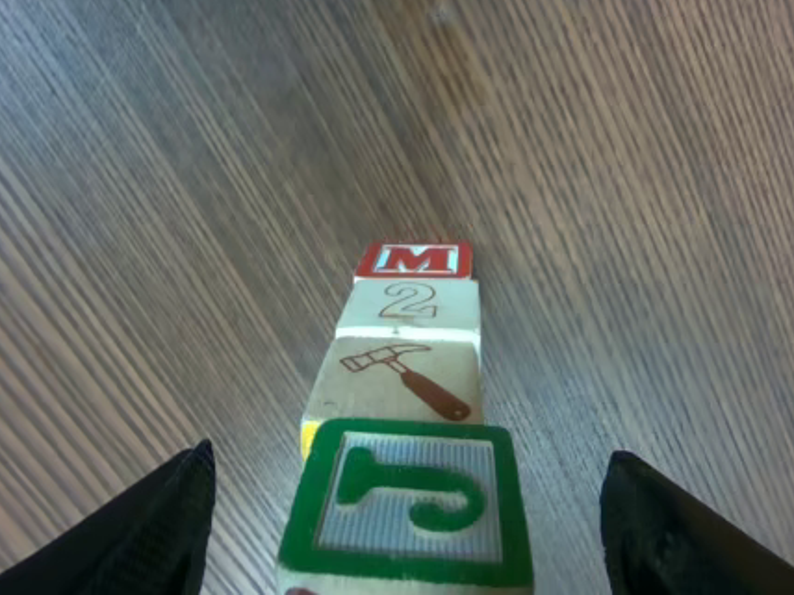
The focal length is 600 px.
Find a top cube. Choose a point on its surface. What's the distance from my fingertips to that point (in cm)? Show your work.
Where the fingertips would meet: pixel (406, 481), depth ≈ 9.5 cm
Top cube: pixel (396, 260), depth ≈ 16.5 cm
Ahead = object depth − fingertip depth = 16.5 − 9.5 = 7.0 cm
Right of the fingertips ≈ -0.3 cm
Down from the fingertips ≈ -3.5 cm
Distance = √(ahead² + right² + down²) = √(7.0² + (-0.3)² + (-3.5)²) = 7.8 cm
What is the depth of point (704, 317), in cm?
18.1
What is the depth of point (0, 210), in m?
0.189
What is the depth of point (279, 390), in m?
0.203
